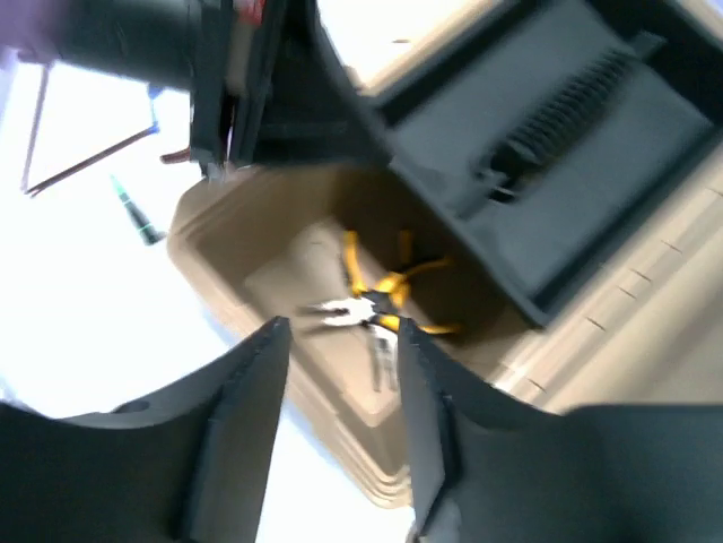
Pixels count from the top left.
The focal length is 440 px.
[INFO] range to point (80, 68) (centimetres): 16.6
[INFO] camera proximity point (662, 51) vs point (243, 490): point (243, 490)
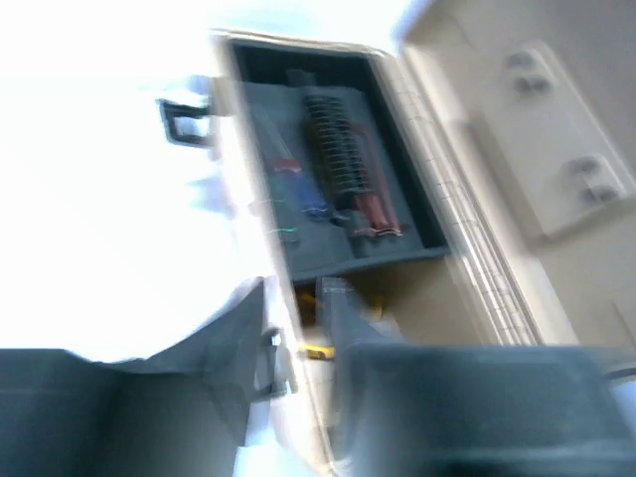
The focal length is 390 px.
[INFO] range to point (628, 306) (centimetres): 33.4
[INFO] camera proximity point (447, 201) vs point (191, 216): point (447, 201)
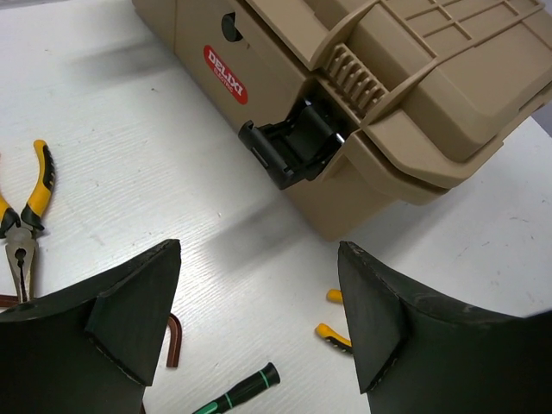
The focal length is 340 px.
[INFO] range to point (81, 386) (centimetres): 7.5
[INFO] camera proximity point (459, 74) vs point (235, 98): point (459, 74)
